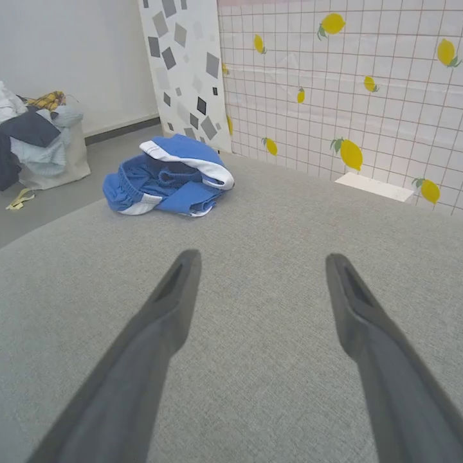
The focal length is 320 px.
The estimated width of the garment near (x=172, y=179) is 161 mm.
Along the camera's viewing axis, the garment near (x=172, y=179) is 486 mm out.
